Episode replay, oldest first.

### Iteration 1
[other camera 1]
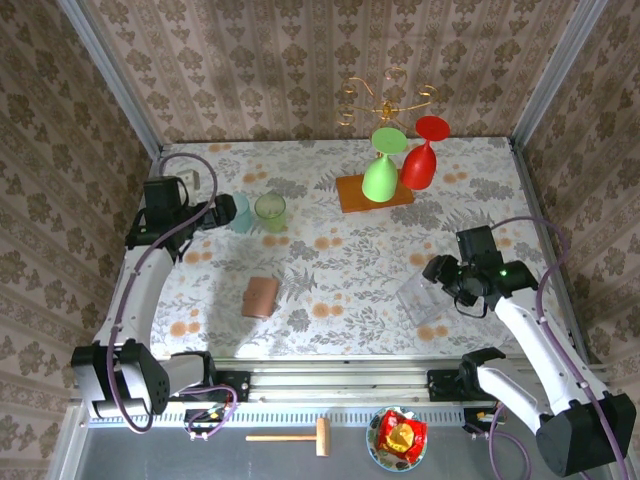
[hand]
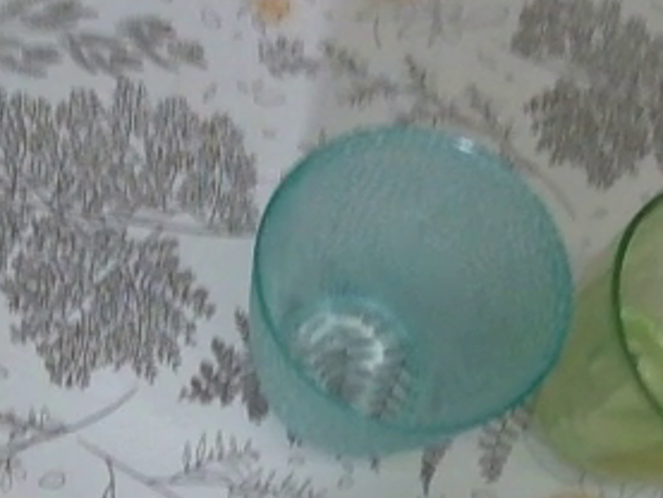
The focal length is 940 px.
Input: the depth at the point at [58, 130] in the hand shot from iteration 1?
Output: 324 millimetres

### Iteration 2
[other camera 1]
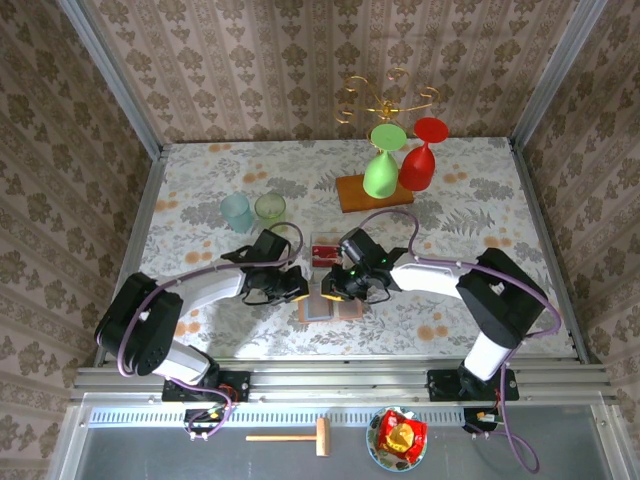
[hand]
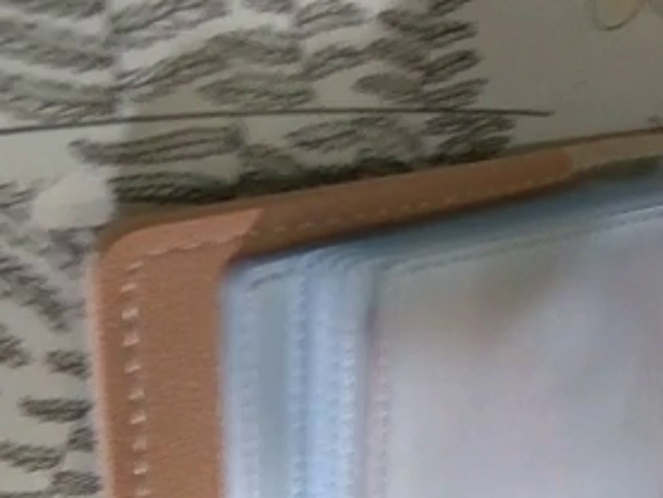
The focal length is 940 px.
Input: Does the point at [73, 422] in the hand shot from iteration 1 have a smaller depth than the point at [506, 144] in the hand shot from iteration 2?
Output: no
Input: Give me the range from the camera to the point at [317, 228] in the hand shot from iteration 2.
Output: 97 millimetres
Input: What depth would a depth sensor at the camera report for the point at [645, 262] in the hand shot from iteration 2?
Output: 116 millimetres
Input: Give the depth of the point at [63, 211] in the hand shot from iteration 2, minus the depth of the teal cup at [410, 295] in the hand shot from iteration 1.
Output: -210 millimetres
